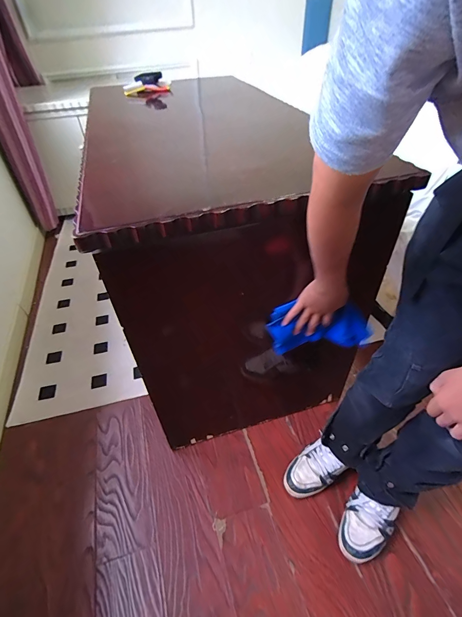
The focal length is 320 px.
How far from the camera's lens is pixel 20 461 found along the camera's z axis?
0.917 m

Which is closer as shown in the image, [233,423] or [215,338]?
[233,423]

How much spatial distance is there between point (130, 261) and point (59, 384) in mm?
548

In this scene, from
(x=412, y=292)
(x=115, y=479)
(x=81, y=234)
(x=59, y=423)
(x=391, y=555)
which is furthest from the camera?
(x=59, y=423)

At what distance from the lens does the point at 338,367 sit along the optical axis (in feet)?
3.484

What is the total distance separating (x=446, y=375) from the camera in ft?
1.618

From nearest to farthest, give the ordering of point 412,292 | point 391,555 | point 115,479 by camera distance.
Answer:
point 412,292, point 391,555, point 115,479

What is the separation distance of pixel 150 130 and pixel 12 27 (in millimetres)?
1978

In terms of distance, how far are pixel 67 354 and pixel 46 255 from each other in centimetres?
76.0

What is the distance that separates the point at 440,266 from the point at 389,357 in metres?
0.205

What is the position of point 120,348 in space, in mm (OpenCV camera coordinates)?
(-431, 157, 1232)

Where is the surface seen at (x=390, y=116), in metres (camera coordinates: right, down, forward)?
(0.108, -0.130, 0.215)

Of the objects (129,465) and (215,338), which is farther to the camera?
(215,338)

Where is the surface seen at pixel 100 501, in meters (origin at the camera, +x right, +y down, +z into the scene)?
(-0.359, 0.530, 0.869)

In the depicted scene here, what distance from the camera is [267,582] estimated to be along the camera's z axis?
73.2 centimetres

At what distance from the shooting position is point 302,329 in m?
0.710

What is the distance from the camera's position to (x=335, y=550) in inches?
30.01

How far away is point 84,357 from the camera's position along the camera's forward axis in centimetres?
121.5

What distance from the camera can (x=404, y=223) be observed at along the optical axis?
2.042ft

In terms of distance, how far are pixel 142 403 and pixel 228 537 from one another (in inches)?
18.60

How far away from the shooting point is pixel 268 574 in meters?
0.742

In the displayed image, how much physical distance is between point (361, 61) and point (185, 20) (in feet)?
8.482
